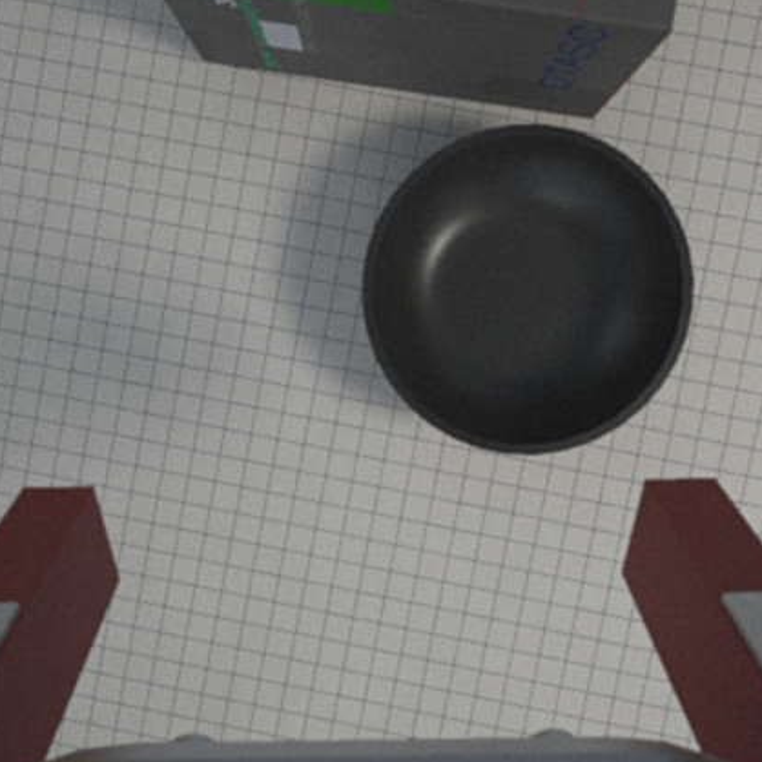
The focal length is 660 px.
L/R offset from the fingertips to the bowl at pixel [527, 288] (centimeters): right by 4.9
in-plane offset from the tool axis to pixel [339, 214] (centimeters): left by 0.8; up by 2.3
distance, fingertips to pixel [549, 487] (centimeters): 10.7
the bowl ahead of fingertips along the approach axis (centimeters): 9.9
depth at pixel [339, 214] (centimeters): 20.7
